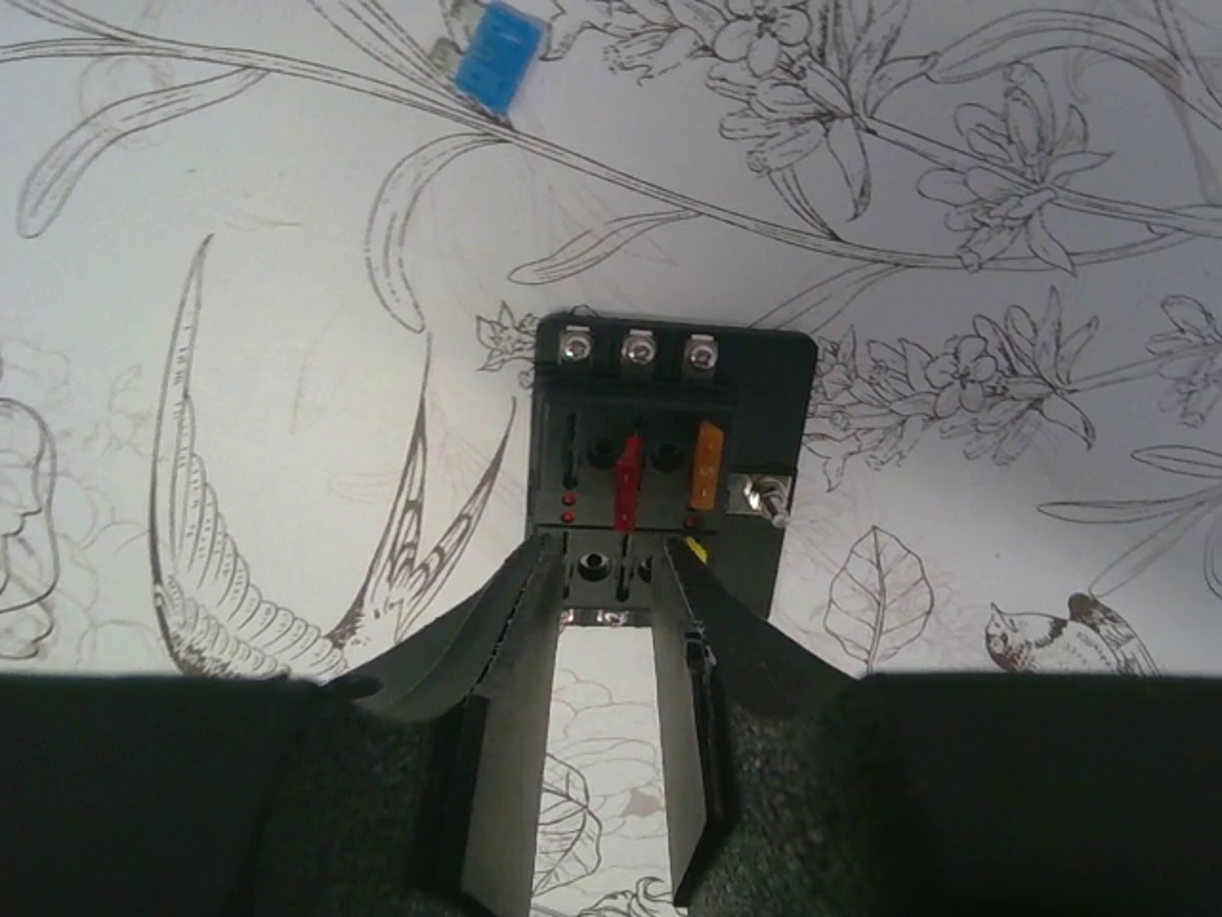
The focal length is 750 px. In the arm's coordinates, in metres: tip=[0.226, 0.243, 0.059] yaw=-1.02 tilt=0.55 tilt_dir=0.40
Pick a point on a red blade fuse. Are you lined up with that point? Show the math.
Red blade fuse: pixel (631, 463)
Spot straight below the gripper: (581, 493)
Offset right in the picture ≈ 0.011 m
Offset up in the picture ≈ 0.008 m
Picture right, in the arm's axes = (cos(yaw), sin(yaw)) = (cos(-1.02), sin(-1.02)) = (0.523, -0.852)
Picture up, in the arm's axes = (-sin(yaw), cos(yaw)) = (0.852, 0.523)
Move = offset right × picture right + offset up × picture up = 0.011 × (0.523, -0.852) + 0.008 × (0.852, 0.523) = (0.013, -0.005) m
Target = tip + move = (0.226, 0.243) + (0.013, -0.005) = (0.239, 0.238) m
Length of the move = √(0.013² + (-0.005)²) = 0.014 m
Lined up (within 0.02 m)? 0.014 < 0.02, so yes
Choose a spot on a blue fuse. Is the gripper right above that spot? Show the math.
Blue fuse: pixel (506, 37)
Spot straight below the gripper: (581, 493)
Offset right in the picture ≈ -0.014 m
Offset up in the picture ≈ 0.100 m
Picture right, in the arm's axes = (cos(yaw), sin(yaw)) = (cos(-1.02), sin(-1.02)) = (0.523, -0.852)
Picture up, in the arm's axes = (-sin(yaw), cos(yaw)) = (0.852, 0.523)
Move = offset right × picture right + offset up × picture up = -0.014 × (0.523, -0.852) + 0.100 × (0.852, 0.523) = (0.078, 0.064) m
Target = tip + move = (0.226, 0.243) + (0.078, 0.064) = (0.304, 0.307) m
Length of the move = √(0.078² + 0.064²) = 0.101 m
Lined up (within 0.02 m)? 0.101 ≥ 0.02, so no
